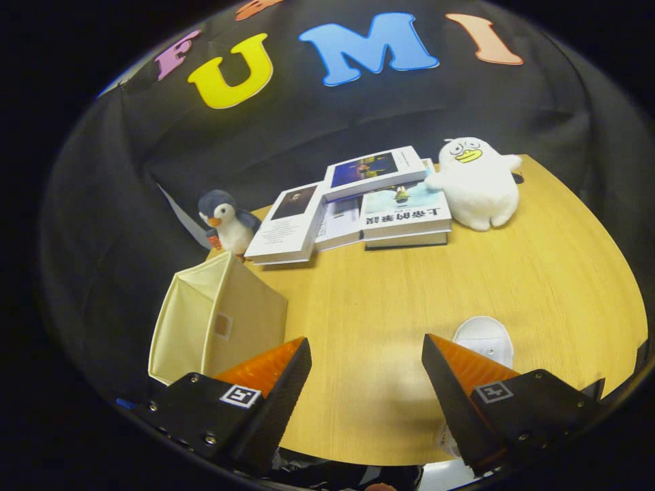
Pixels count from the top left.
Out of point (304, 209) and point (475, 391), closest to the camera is point (475, 391).
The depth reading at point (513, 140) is 49 centimeters.
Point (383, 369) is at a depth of 28 centimeters.
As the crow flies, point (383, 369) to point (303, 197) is 50 centimeters.
